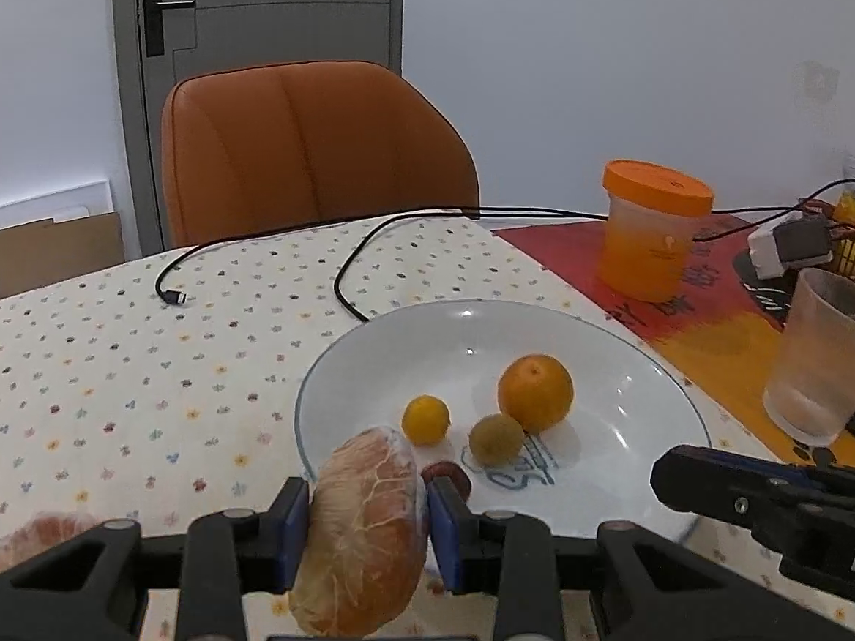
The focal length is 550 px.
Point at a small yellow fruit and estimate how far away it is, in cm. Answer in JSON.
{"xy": [427, 415], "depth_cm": 27.2}
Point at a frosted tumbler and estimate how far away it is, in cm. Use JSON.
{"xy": [814, 396], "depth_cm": 26.7}
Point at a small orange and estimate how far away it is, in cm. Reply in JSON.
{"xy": [533, 385], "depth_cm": 27.3}
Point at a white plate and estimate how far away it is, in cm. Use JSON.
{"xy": [578, 475], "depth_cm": 26.3}
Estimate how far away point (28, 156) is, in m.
1.30
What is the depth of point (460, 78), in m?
1.35
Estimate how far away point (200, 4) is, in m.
1.27
